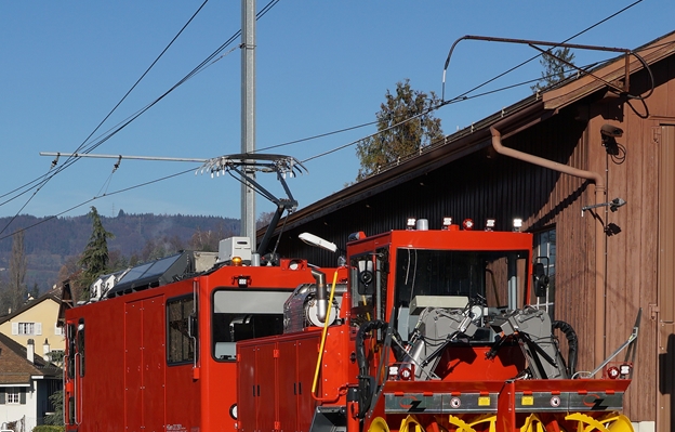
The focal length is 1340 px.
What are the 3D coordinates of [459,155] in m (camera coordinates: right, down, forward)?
(1.98, -0.98, 21.82)

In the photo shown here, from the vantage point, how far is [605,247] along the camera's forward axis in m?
19.6

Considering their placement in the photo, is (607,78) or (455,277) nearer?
(455,277)

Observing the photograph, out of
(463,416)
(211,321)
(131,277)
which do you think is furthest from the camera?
(131,277)

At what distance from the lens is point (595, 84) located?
1913 centimetres

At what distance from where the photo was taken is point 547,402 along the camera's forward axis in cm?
1345

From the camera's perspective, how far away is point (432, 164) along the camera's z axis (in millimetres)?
23246

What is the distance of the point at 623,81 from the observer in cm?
1925

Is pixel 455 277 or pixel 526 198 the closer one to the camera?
pixel 455 277

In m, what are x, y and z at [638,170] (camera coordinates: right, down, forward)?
(4.45, -0.67, 19.74)

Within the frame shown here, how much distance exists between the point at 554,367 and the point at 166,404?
7.22 metres

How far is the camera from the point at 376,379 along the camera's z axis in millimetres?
13732

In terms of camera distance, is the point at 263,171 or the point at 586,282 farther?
the point at 263,171

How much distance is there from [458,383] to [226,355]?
5.79 m

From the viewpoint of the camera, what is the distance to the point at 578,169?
1975cm

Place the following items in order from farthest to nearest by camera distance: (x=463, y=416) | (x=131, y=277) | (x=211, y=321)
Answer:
(x=131, y=277) → (x=211, y=321) → (x=463, y=416)

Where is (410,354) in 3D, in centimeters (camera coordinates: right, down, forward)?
(77, 145, 1399)

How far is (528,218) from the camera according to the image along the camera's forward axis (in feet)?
71.6

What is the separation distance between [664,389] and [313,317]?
6.48 metres

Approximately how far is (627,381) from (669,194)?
21.9ft

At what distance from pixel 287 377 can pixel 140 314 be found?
524cm

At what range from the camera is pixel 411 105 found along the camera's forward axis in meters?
53.4

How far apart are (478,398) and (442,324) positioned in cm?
115
